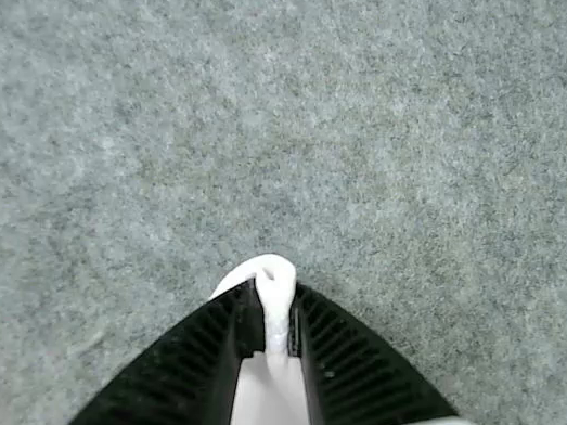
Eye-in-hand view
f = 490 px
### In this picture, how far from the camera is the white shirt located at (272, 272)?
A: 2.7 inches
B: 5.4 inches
B

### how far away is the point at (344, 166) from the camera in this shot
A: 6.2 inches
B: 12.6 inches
A

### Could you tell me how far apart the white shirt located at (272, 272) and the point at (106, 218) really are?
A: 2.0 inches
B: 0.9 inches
A

